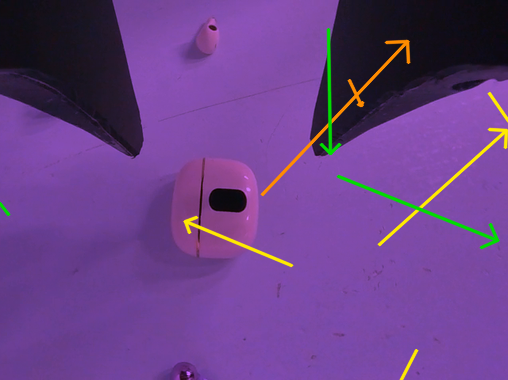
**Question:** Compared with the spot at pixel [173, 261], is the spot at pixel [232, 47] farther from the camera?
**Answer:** yes

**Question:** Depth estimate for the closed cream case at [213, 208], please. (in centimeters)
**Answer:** About 16.8 cm from the camera.

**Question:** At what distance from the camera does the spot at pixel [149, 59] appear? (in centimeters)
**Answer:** About 22.3 cm.

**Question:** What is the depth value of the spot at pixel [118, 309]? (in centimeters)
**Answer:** I'd estimate 16.8 cm.

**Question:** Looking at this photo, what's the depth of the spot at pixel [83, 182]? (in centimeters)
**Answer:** Around 18.8 cm.

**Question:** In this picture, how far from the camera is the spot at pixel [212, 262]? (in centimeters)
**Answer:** About 18.2 cm from the camera.

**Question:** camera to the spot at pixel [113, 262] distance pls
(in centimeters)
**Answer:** 17.6 cm, roughly.

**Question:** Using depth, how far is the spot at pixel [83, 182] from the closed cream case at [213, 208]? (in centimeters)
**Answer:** About 8.2 cm.

